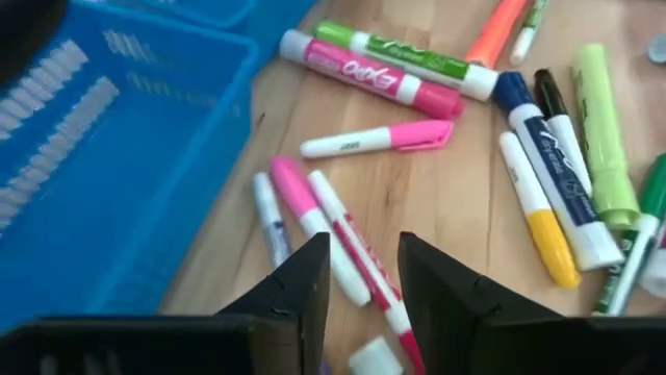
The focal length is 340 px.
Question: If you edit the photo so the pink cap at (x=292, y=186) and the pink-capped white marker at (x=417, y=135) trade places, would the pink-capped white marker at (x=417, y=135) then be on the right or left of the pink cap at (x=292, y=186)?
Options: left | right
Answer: left

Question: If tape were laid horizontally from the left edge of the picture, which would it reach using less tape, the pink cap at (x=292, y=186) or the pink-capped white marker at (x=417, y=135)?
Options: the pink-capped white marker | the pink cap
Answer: the pink cap

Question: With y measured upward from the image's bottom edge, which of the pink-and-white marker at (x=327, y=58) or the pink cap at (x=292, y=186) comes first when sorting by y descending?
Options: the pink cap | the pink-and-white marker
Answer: the pink-and-white marker

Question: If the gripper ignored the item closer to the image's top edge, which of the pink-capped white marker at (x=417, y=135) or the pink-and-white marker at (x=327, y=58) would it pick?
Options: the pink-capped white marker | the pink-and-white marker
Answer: the pink-capped white marker

